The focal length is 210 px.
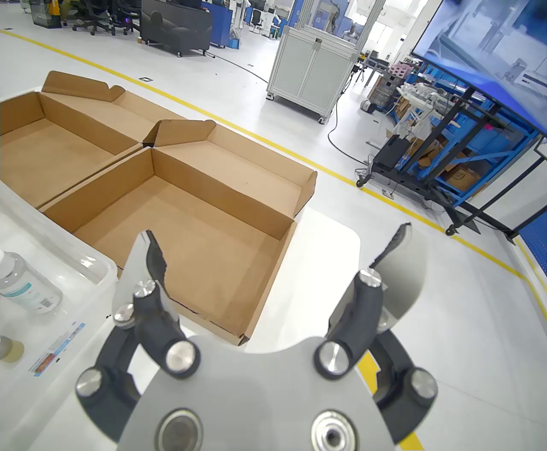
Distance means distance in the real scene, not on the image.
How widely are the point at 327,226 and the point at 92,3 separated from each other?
476.0 centimetres

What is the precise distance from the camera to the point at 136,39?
9.960ft

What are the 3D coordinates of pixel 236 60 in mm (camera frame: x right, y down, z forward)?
(-505, -2707, 3501)

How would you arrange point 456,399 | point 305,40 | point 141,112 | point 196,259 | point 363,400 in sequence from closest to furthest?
point 363,400, point 196,259, point 141,112, point 456,399, point 305,40

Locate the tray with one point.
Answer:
[86,265]

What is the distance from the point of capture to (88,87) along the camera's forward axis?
0.52m

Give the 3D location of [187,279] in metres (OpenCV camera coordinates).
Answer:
(-0.123, 0.102, 0.321)

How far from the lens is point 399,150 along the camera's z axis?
5.474 feet

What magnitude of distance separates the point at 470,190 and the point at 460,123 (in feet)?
2.23

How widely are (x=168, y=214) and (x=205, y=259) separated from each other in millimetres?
119

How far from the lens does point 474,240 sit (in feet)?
5.86

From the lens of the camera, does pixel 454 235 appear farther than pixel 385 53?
No

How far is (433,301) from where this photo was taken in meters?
1.18

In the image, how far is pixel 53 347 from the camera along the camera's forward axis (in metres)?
0.18

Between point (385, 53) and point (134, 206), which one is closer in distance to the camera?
point (134, 206)

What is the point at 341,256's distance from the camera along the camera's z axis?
44.0 cm

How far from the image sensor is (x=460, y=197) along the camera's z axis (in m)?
1.93

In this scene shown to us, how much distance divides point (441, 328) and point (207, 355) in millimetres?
1559

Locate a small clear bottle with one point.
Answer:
[26, 282]
